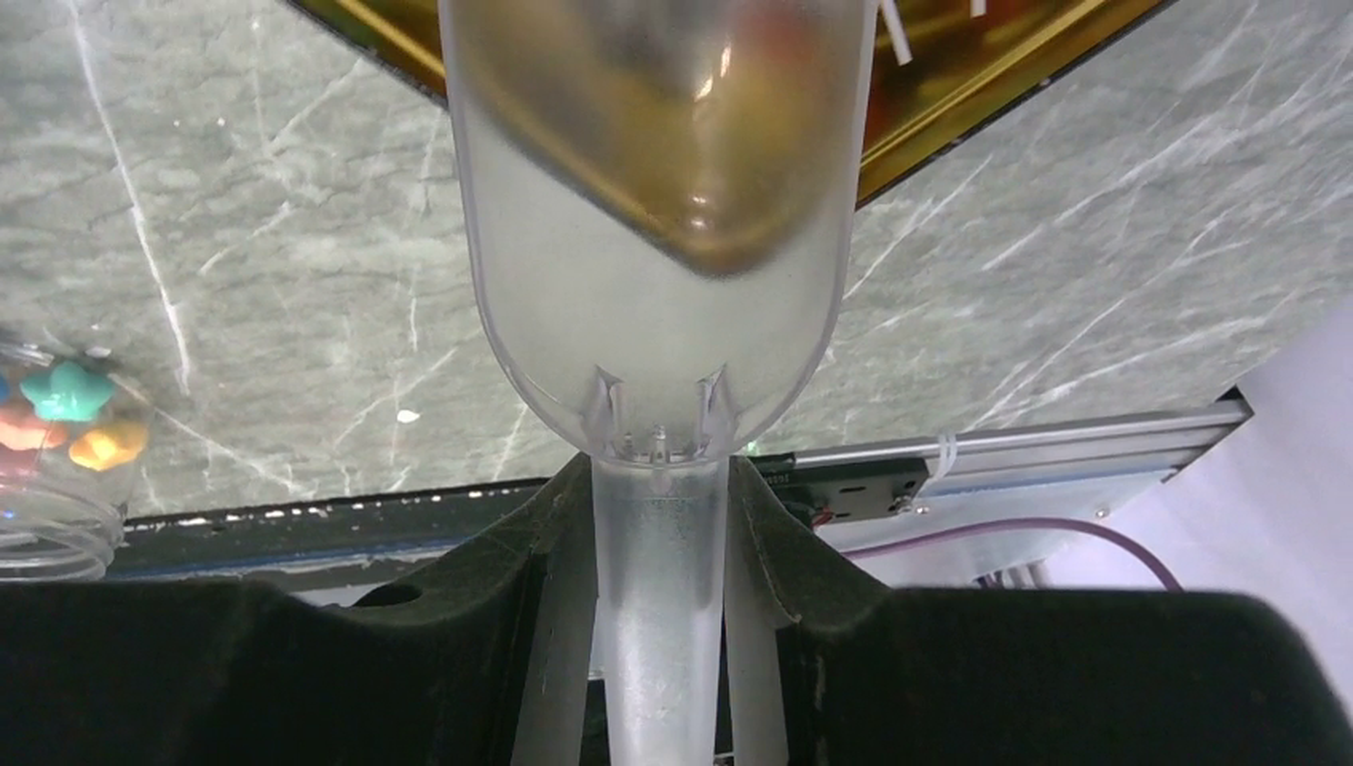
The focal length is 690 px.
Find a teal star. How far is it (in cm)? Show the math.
Position in the image: (67, 391)
Edge pixels: (65, 419), (68, 362)
Size in pixels = √((68 − 65)² + (419 − 362)²) = 57 px
Physical size ≈ 2.0 cm
Distance from the camera = focal length × physical size ÷ size in pixels = 690 × 2.0 ÷ 57 = 24.2 cm
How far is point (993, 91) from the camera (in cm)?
13.7
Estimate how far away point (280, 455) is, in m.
0.314
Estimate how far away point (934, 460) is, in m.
0.400
